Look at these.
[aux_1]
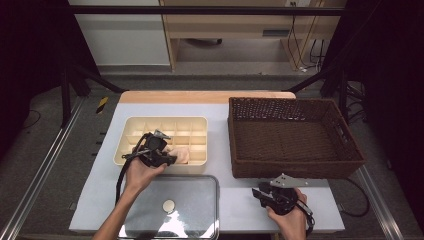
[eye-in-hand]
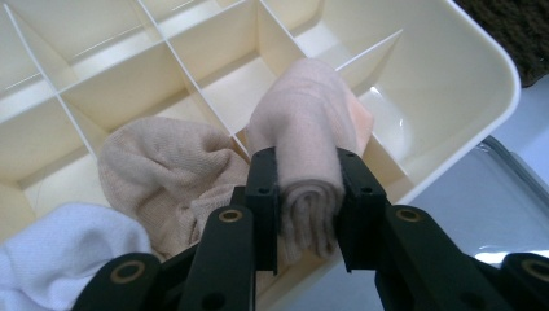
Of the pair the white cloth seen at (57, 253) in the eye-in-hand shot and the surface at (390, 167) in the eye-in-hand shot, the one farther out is the surface at (390, 167) in the eye-in-hand shot.
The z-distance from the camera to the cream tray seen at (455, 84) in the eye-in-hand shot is 147 millimetres.
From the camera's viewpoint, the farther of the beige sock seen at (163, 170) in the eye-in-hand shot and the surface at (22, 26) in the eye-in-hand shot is the surface at (22, 26) in the eye-in-hand shot.
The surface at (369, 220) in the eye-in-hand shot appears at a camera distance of 73 millimetres.
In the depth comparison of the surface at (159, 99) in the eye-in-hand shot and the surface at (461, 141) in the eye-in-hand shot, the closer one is the surface at (461, 141) in the eye-in-hand shot.
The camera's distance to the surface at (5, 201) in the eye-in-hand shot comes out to 146 millimetres.
